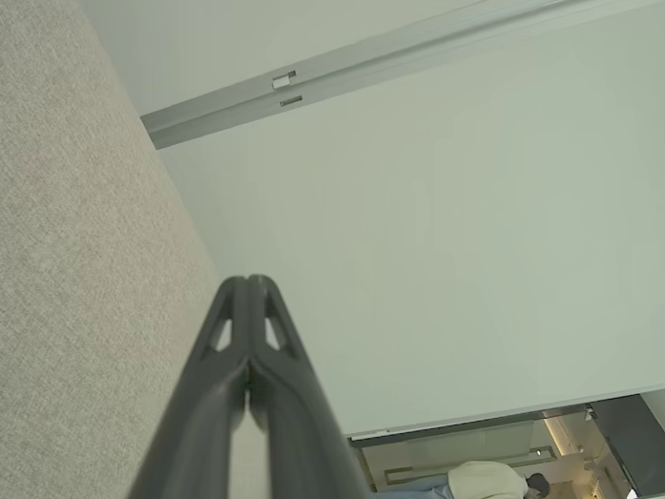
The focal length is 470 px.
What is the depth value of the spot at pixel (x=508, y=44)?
0.719 m
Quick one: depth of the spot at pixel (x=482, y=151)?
0.816 m
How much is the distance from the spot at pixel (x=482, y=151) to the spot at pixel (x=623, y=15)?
0.244 m
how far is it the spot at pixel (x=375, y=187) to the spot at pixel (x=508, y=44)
0.275 m
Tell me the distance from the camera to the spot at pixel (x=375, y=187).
0.835 m
